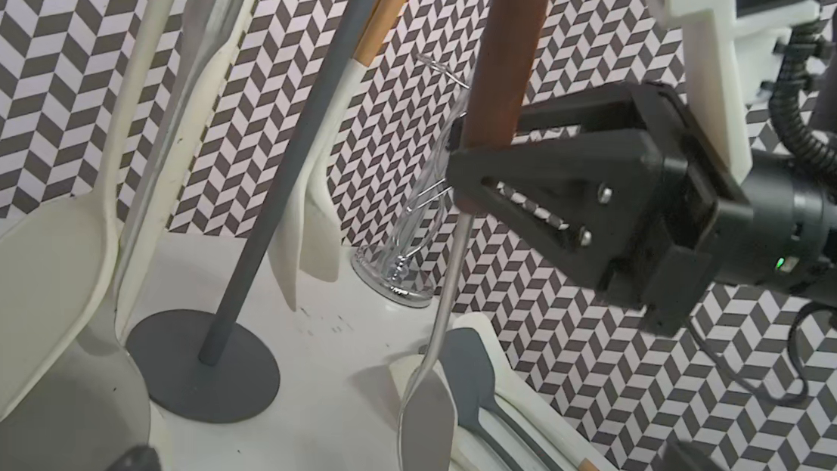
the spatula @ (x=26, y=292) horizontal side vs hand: left
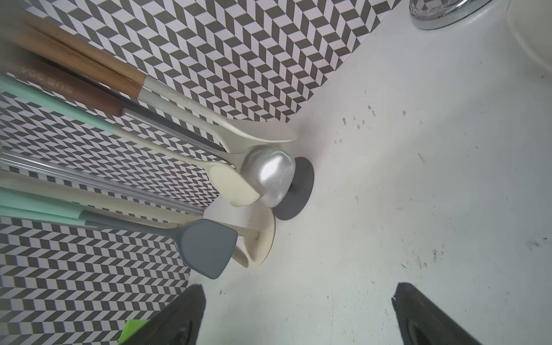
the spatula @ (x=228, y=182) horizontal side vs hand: left
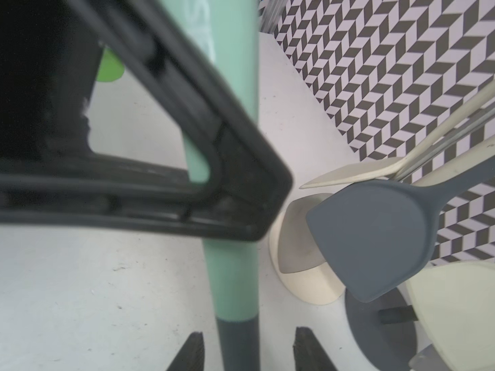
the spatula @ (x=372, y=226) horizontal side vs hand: right
